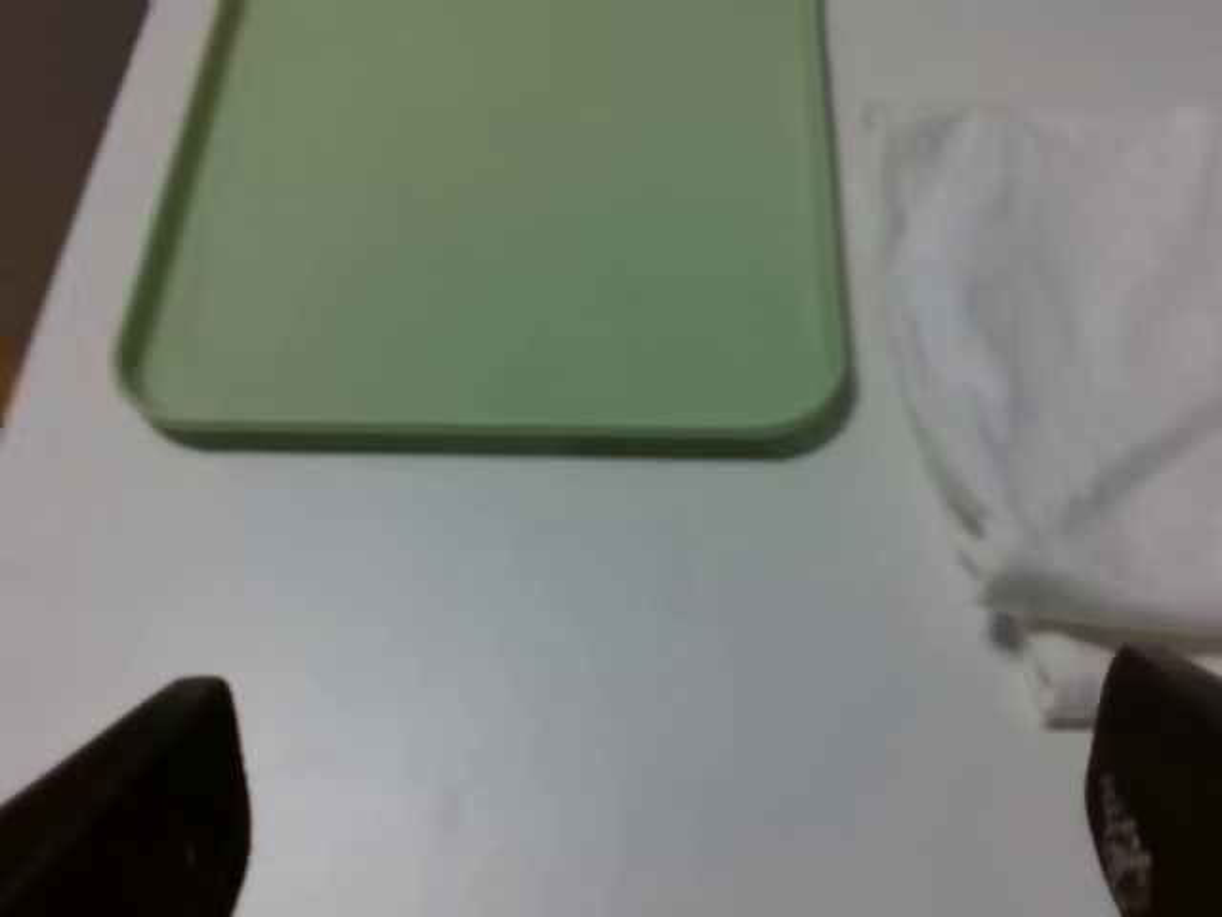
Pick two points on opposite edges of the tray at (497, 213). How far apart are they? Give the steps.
Physical span ≈ 25.4 cm
Edge pixels: (153, 228), (839, 228)
Span in pixels = 839 - 153 = 686 px
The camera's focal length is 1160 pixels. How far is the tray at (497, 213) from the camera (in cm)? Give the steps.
Depth = focal length · physical span / span in pixels = 1160 · 25.4 / 686 = 43.0 cm
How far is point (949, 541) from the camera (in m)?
0.364
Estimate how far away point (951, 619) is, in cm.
35.5
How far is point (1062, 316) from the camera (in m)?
0.395
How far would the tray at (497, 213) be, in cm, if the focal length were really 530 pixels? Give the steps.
Depth = focal length · physical span / span in pixels = 530 · 25.4 / 686 = 19.6 cm
